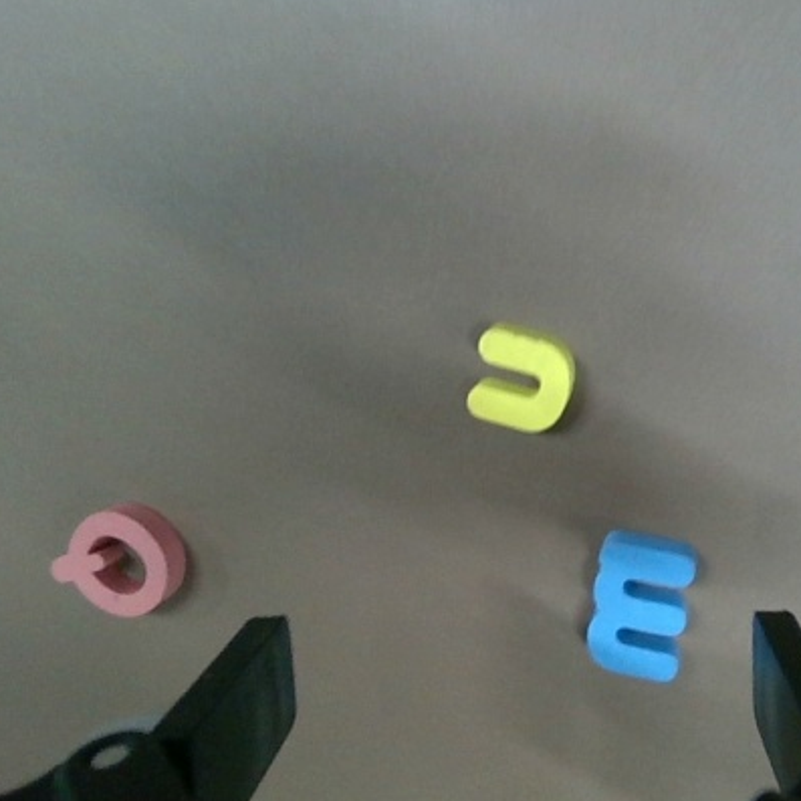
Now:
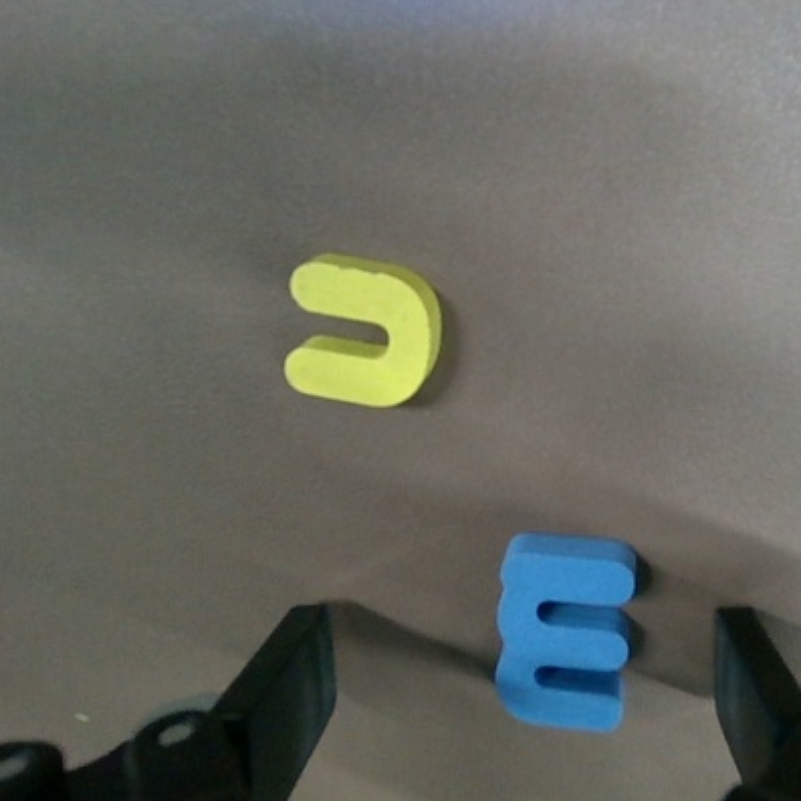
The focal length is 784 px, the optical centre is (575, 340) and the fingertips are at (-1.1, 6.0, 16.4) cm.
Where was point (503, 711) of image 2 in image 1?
[589, 660]
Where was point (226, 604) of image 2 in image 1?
[399, 564]
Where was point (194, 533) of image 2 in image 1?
[385, 511]
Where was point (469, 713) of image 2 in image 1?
[564, 660]
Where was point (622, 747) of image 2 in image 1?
[676, 694]
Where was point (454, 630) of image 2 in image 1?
[562, 595]
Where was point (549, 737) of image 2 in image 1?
[622, 682]
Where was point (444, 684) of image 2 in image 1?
[548, 637]
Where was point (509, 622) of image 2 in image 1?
[602, 594]
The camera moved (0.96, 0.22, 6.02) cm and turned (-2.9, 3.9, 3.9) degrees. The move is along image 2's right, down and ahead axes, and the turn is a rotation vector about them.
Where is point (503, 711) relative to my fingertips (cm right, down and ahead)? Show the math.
In image 1: (589, 660)
Lens distortion: small
With the camera's turn undone = (589, 660) rotated by (2.9, -3.9, -3.9) degrees = (556, 615)
Parallax in y = 615 − 711 = -96 px
Pixels from centre = 615 − 340 = 275 px
Depth = (focal length × move down − pixels from centre × move ahead) / parallax = (784 × 0.22 − 275 × 6.02) / (-96) = (172.48 − 1655.5) / (-96) = -1483.02 / (-96) = 15.4 cm
Right of the camera = (x − centre x) × depth / focal length = (503 − 575) × 15.4 / 784 = -1.4 cm
Down from the camera = (y − centre y) × depth / focal length = (711 − 340) × 15.4 / 784 = 7.3 cm
Offset = (right, down, depth) − fingertips = (-1.4, 7.3, 15.4) − (-1.1, 6.0, 16.4) = (-0.3, 1.3, -1.0) cm
Between the fingers? maybe
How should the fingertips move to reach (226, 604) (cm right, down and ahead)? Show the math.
In image 1: (399, 564)
Lens distortion: small
With the camera's turn undone = (399, 564) rotated by (2.9, -3.9, -3.9) degrees = (359, 538)
Parallax in x = 359 − 226 = 133 px
Pixels from centre = 359 − 575 = -216 px
Depth = (focal length × move right − pixels from centre × move ahead) / parallax = (784 × 0.96 − (-216) × 6.02) / 133 = (752.64 − (-1300.32)) / 133 = 2052.96 / 133 = 15.4 cm
Right of the camera = (x − centre x) × depth / focal length = (226 − 575) × 15.4 / 784 = -6.9 cm
Down from the camera = (y − centre y) × depth / focal length = (604 − 340) × 15.4 / 784 = 5.2 cm
Offset = (right, down, depth) − fingertips = (-6.9, 5.2, 15.4) − (-1.1, 6.0, 16.4) = (-5.8, -0.8, -1.0) cm
Between the fingers? no
